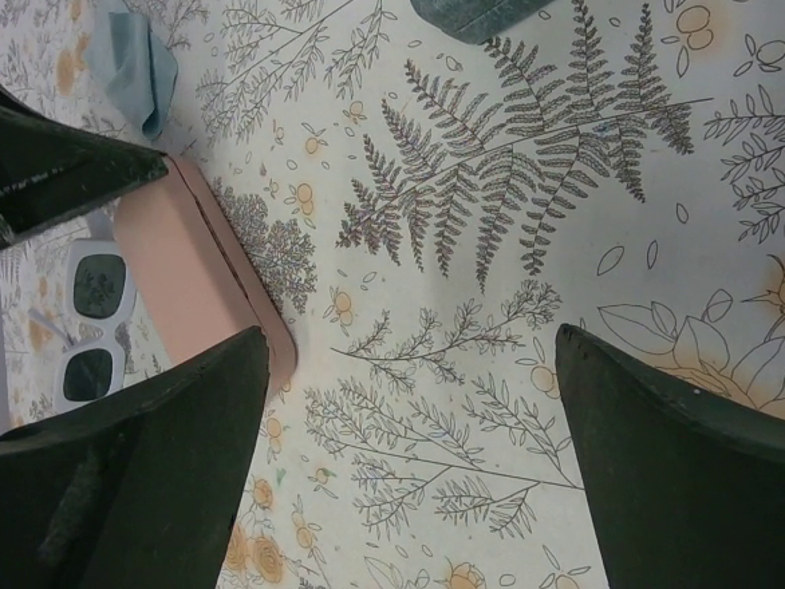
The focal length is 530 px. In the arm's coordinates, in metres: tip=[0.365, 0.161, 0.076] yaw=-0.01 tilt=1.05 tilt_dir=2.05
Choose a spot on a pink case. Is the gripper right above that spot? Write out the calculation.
Pink case: at (200, 287)
Spot straight below the gripper: (515, 324)
Gap right in the image ≈ -0.168 m
Gap up in the image ≈ 0.013 m
Image right, in the arm's axes = (cos(yaw), sin(yaw)) = (cos(-0.01), sin(-0.01)) = (1.000, -0.010)
Image up, in the arm's axes = (-sin(yaw), cos(yaw)) = (0.010, 1.000)
Move = gap right * image right + gap up * image up = -0.168 * (1.000, -0.010) + 0.013 * (0.010, 1.000) = (-0.168, 0.015) m
Target = tip + move = (0.365, 0.161) + (-0.168, 0.015) = (0.197, 0.176) m
Length of the move = sqrt((-0.168)^2 + 0.015^2) = 0.169 m
Lined up (within 0.02 m)? 0.169 >= 0.02, so no
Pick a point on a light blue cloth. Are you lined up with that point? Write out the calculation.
Light blue cloth: at (129, 60)
Spot straight below the gripper: (515, 324)
Gap right in the image ≈ -0.295 m
Gap up in the image ≈ 0.174 m
Image right, in the arm's axes = (cos(yaw), sin(yaw)) = (cos(-0.01), sin(-0.01)) = (1.000, -0.010)
Image up, in the arm's axes = (-sin(yaw), cos(yaw)) = (0.010, 1.000)
Move = gap right * image right + gap up * image up = -0.295 * (1.000, -0.010) + 0.174 * (0.010, 1.000) = (-0.293, 0.177) m
Target = tip + move = (0.365, 0.161) + (-0.293, 0.177) = (0.072, 0.338) m
Length of the move = sqrt((-0.293)^2 + 0.177^2) = 0.342 m
Lined up (within 0.02 m)? 0.342 >= 0.02, so no
